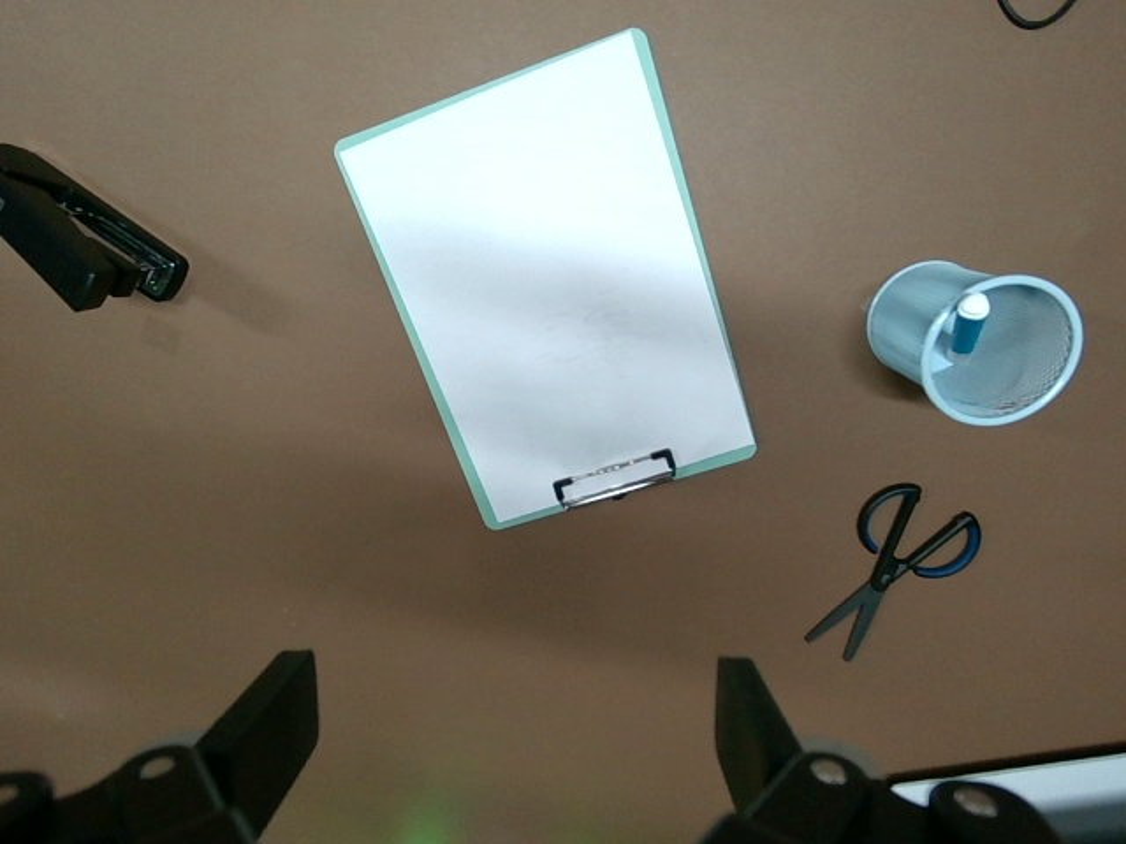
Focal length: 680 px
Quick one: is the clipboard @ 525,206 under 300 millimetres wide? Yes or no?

yes

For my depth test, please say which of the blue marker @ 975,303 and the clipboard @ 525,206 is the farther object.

The clipboard sits farther back.

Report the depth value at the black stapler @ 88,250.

Depth: 42.9 centimetres.

